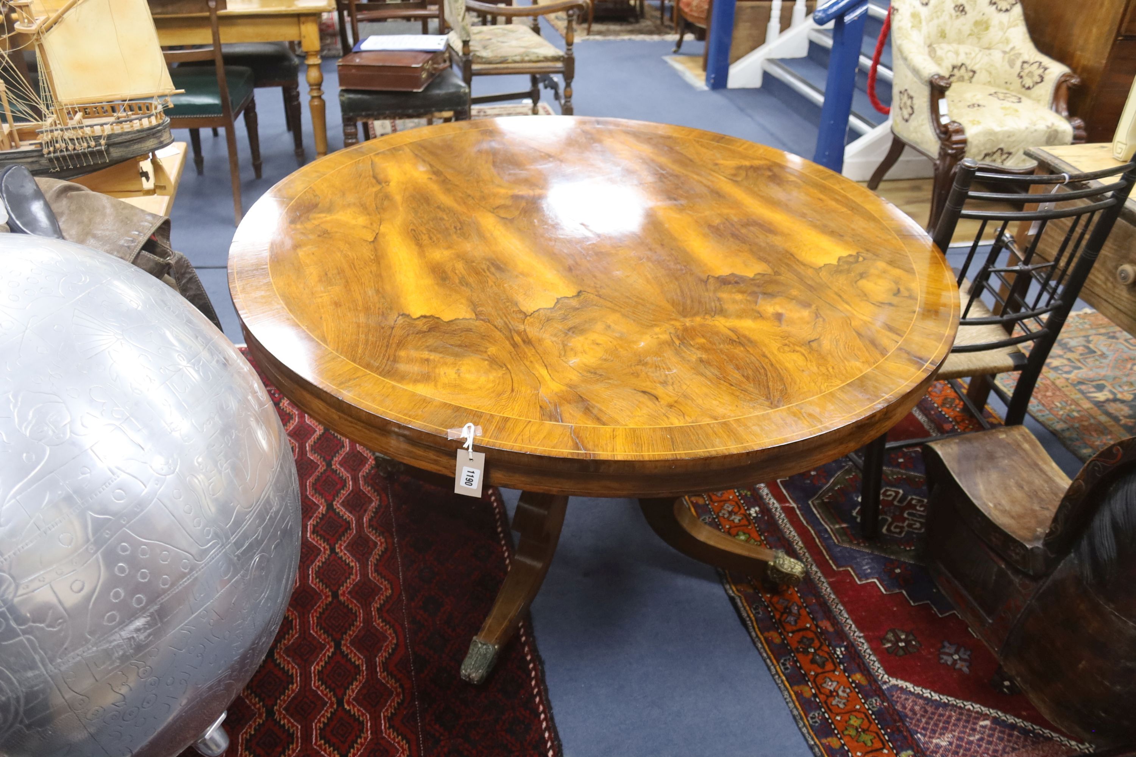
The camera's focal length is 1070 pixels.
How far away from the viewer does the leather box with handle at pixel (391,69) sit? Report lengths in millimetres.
3516 mm
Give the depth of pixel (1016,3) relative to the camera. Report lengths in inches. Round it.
156 in
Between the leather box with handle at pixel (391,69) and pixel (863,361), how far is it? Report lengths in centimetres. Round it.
222 cm
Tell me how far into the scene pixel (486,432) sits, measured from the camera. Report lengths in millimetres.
1701 mm
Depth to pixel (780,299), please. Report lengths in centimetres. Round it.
200 cm
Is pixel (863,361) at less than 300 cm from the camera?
yep
